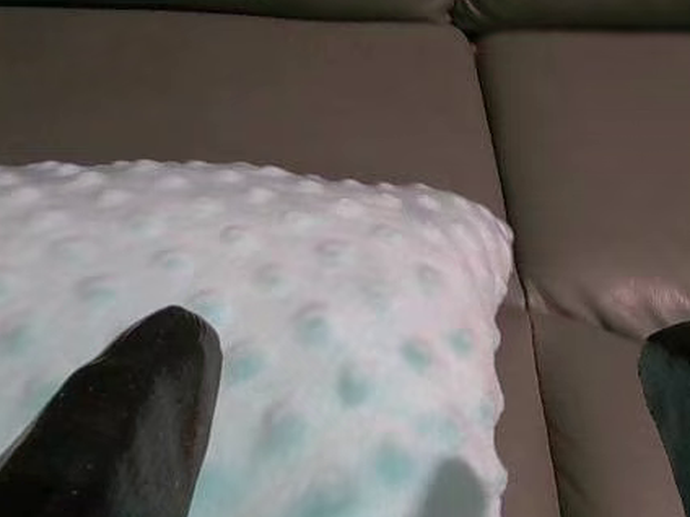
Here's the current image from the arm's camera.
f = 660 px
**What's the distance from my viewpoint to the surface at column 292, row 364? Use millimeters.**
around 160 mm

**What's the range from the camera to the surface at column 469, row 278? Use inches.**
around 8.9 in

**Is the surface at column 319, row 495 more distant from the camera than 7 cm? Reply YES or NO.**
YES

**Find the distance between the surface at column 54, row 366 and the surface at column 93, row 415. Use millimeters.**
around 98 mm

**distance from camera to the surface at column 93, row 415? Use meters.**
around 0.069 m

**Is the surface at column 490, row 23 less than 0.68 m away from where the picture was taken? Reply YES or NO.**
YES

